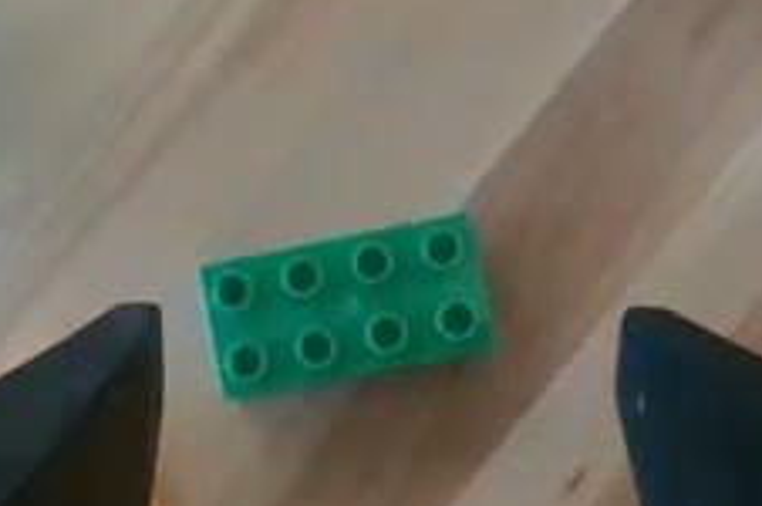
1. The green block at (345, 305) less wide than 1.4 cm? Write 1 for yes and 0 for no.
0
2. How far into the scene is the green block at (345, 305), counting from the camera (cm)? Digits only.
24.6
